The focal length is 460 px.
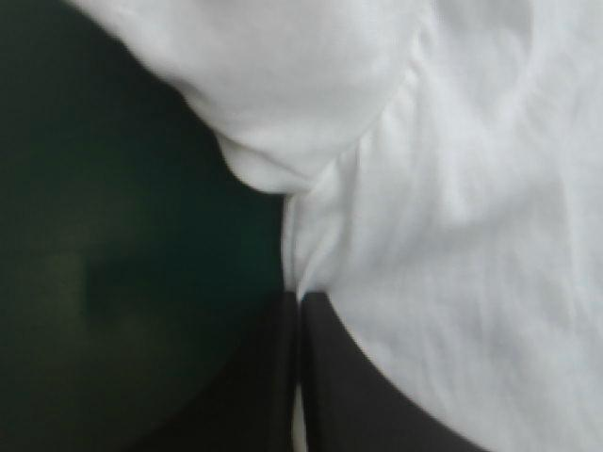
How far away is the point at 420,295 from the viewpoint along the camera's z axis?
0.381 ft

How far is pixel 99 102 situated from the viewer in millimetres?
99

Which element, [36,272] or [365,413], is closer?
[365,413]

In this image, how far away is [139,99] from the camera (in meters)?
0.099

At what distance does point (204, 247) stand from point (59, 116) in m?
0.041

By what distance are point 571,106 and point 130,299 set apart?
0.381 ft

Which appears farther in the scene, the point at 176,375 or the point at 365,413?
the point at 176,375

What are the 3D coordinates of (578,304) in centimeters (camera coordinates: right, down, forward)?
(7.2, 2.6, 12.1)

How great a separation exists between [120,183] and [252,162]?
30 mm

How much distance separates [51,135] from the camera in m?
0.100

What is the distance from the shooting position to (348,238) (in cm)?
11.1

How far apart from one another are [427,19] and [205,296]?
0.269 ft

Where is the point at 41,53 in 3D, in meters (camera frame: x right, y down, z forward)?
(-0.052, -0.031, 0.097)

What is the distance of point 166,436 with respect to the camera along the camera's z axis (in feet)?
0.200

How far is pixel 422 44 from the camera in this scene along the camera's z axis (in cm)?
10.9

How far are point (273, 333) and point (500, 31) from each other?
0.087 meters

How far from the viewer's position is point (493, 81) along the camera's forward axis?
0.114 m

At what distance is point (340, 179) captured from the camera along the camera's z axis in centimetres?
11.0

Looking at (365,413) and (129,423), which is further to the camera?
(129,423)

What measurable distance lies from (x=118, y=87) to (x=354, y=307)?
7.4cm

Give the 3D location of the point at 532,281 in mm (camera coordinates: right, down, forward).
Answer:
(60, 20, 120)
